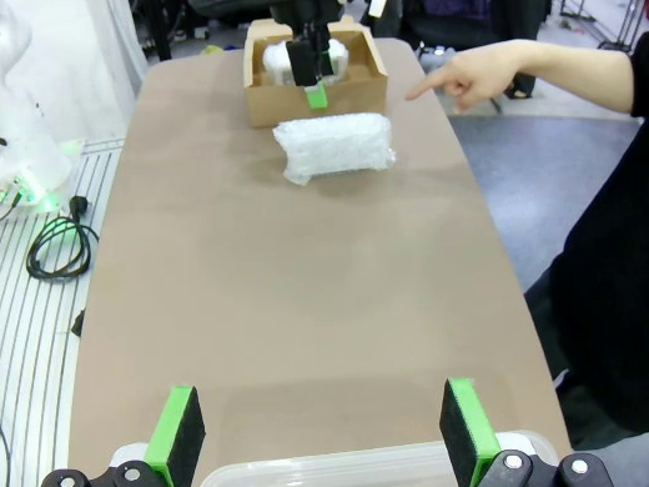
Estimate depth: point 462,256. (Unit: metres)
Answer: It's 0.614m away.
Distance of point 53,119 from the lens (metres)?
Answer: Point 53,119 sits about 1.875m away.
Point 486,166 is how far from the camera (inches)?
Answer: 81.1in or so.
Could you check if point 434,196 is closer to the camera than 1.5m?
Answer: yes
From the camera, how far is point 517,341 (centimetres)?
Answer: Roughly 53.3cm.
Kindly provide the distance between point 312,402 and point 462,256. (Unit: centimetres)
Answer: Close to 28.7cm.
